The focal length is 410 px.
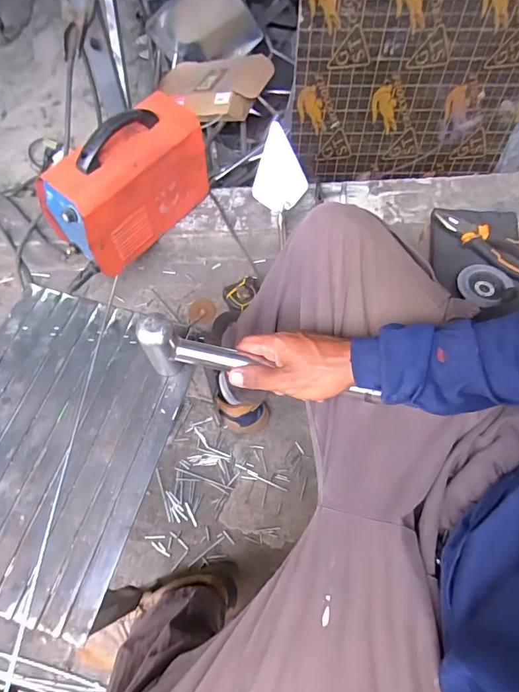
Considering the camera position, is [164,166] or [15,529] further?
[164,166]

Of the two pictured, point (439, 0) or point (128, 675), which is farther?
point (439, 0)

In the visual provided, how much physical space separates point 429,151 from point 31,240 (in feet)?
3.251

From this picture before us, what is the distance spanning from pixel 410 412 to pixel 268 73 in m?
1.389

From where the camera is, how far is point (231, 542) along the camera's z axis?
76.0cm

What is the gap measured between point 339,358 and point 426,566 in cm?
19.9

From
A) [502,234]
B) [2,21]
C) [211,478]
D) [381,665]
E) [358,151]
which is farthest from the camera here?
[2,21]

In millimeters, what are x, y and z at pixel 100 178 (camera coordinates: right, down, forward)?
(-286, -298, 742)

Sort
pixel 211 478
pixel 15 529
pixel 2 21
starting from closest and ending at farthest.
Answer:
pixel 15 529, pixel 211 478, pixel 2 21

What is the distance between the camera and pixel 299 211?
101.0 centimetres

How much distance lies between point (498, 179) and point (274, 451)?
87.4 cm

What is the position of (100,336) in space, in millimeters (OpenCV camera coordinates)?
(-200, -11, 511)

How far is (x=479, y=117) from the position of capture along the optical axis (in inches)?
40.40

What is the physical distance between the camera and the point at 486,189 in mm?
1057

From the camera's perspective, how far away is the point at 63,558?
0.399m

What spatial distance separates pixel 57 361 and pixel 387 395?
0.381 metres

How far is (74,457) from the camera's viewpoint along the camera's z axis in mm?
444

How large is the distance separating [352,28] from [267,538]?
1035mm

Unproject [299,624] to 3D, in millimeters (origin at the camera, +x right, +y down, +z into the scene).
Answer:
(34, 234, 338)

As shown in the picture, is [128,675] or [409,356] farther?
[128,675]

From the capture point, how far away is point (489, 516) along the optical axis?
0.337m

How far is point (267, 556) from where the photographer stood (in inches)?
29.43

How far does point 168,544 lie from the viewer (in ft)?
2.492
